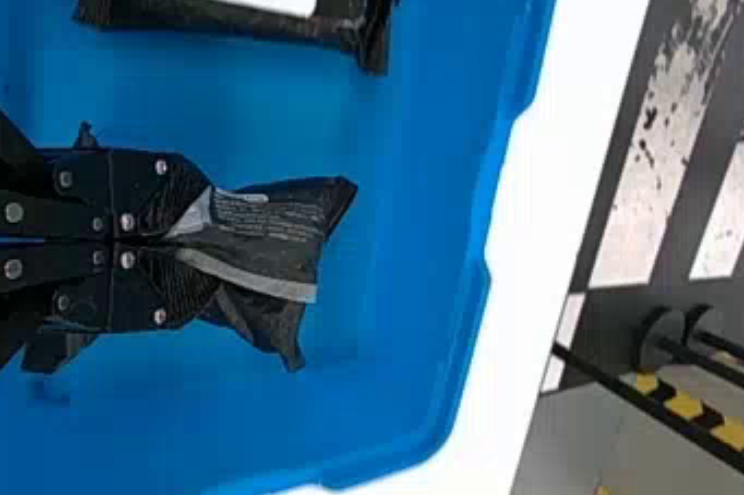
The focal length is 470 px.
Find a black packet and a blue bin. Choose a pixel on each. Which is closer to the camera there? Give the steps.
Black packet: pixel (123, 5), depth: about 17.8 cm
Blue bin: pixel (175, 419), depth: about 24.3 cm
Compare the depths: 17.8 < 24.3
Closer: black packet
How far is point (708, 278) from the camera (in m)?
2.208
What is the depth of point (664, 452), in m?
2.036
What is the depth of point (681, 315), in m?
2.137
